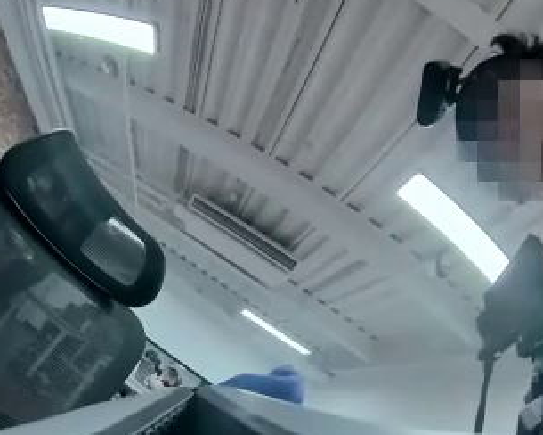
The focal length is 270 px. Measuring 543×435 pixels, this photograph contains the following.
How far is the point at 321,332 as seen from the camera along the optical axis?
11.777ft

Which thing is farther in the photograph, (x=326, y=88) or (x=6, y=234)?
(x=326, y=88)

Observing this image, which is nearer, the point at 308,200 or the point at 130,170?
the point at 308,200

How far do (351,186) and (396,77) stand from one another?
0.92 metres

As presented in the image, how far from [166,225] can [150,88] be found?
191.1cm

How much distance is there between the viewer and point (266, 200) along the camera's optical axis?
110.18 inches

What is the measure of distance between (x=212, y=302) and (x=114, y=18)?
12.960 ft

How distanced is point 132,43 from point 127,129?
3.989 ft

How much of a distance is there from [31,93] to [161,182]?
194.9 cm

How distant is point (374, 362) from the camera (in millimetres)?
3349

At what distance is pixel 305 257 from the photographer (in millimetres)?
3155

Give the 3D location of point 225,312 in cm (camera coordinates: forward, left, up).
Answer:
(416.3, 70.5, -155.5)

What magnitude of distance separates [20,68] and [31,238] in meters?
3.21

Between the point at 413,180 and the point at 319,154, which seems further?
the point at 319,154

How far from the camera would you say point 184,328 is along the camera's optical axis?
12.794 ft

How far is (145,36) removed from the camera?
1341 mm

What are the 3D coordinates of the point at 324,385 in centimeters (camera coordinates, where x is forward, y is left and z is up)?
(403.3, -100.8, -269.3)

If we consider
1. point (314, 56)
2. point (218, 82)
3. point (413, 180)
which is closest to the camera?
point (413, 180)

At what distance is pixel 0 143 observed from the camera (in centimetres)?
205.4

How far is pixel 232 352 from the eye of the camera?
3.93 meters

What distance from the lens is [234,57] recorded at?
6.158 ft

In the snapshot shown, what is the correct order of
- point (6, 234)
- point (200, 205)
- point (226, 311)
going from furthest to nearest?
point (226, 311) → point (200, 205) → point (6, 234)

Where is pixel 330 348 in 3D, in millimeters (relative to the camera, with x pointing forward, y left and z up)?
(3861, -955, -1917)
